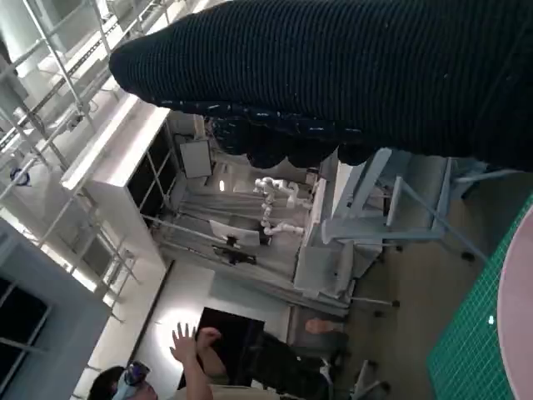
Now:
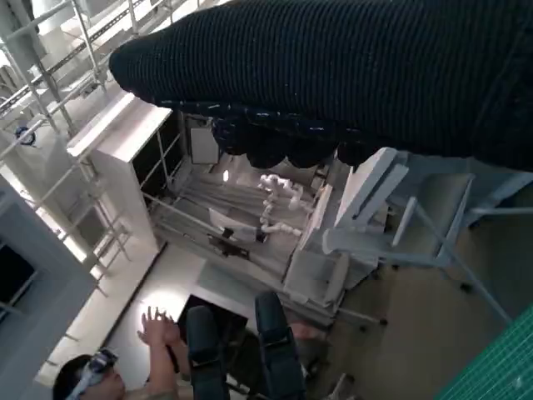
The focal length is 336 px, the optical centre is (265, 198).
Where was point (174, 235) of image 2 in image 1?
[179, 251]
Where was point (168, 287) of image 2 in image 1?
[182, 304]
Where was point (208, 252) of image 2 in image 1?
[216, 263]
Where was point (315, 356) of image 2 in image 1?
[336, 349]
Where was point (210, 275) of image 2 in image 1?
[221, 286]
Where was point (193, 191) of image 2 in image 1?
[191, 205]
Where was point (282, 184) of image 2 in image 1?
[277, 185]
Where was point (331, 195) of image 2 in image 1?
[326, 188]
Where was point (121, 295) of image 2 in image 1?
[136, 319]
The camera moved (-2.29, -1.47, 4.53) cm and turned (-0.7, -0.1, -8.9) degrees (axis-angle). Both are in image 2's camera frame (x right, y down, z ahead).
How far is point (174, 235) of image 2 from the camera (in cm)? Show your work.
Match in image 1: (179, 251)
Lens distortion: small
With the camera's turn undone = (179, 251) rotated by (0.7, 0.1, 8.9) degrees = (173, 233)
Shift in y = 233 - 235 = -2 px, too small to triangulate
Estimated depth: about 458.0 cm
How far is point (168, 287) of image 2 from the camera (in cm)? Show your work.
Match in image 1: (182, 304)
Lens distortion: small
With the camera's turn undone = (182, 304) rotated by (0.7, 0.1, 8.9) degrees = (168, 285)
Shift in y = 285 - 287 = -2 px, too small to triangulate
Estimated depth: about 436.1 cm
